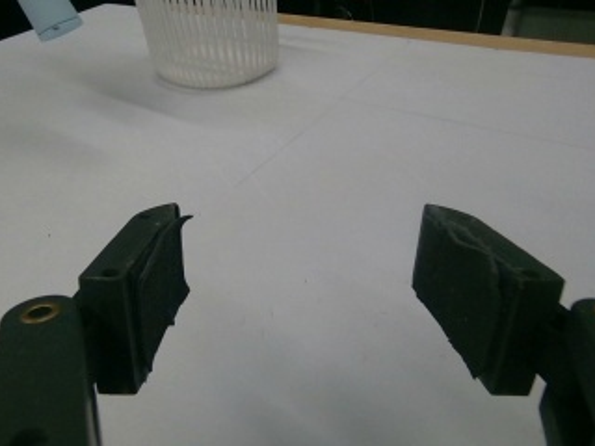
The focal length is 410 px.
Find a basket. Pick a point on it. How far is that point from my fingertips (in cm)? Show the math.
Where the fingertips would meet: pixel (299, 246), depth ≈ 11.2 cm
Basket: pixel (209, 43), depth ≈ 32.4 cm
Forward = object depth - fingertip depth = 32.4 - 11.2 = 21.2 cm
Right of the fingertips ≈ -5.5 cm
Down from the fingertips ≈ -15.1 cm
Straight-line distance = sqrt(forward^2 + right^2 + down^2) = sqrt(21.2^2 + (-5.5)^2 + (-15.1)^2) = 26.6 cm
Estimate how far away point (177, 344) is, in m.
0.169
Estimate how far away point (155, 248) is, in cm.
8.2
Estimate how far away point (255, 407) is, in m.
0.147
